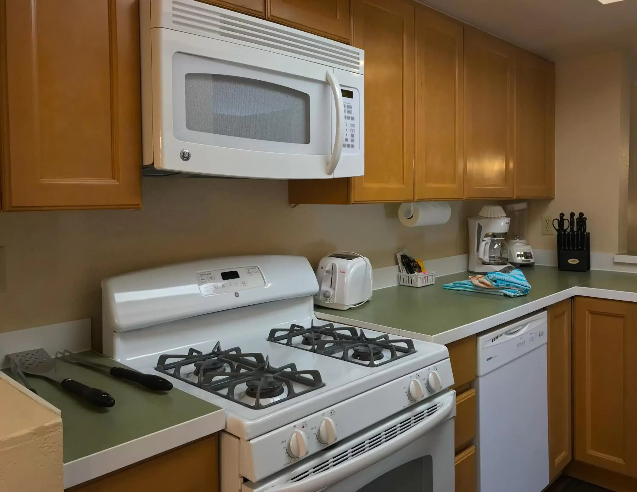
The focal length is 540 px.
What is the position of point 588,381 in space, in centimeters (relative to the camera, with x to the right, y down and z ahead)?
(117, 59, 232)

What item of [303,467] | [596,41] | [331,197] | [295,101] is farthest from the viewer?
[596,41]

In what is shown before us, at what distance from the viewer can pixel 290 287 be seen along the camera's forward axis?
5.75 ft

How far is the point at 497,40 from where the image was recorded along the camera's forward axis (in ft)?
7.98

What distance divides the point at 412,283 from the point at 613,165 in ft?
4.43

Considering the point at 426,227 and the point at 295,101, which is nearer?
the point at 295,101

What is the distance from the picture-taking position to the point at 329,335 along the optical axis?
1.64 meters

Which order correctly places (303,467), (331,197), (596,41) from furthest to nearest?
(596,41)
(331,197)
(303,467)

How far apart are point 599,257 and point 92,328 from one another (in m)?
2.52

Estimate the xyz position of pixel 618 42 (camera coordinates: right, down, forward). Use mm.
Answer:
(1450, -984, 2598)

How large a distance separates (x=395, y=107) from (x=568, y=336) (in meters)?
1.25

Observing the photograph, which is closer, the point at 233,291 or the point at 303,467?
the point at 303,467

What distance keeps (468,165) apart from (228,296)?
4.10ft

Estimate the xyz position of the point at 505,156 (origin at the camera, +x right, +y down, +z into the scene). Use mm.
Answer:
(879, -421, 2531)

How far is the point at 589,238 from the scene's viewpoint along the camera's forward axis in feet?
9.28

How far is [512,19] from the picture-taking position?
2221 millimetres

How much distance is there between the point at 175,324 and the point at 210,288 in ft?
0.46

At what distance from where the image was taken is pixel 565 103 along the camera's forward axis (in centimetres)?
295

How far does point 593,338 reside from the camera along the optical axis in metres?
2.29

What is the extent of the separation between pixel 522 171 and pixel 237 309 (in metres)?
1.74

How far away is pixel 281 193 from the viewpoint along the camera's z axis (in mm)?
1939

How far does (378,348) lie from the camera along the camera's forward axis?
1464 mm
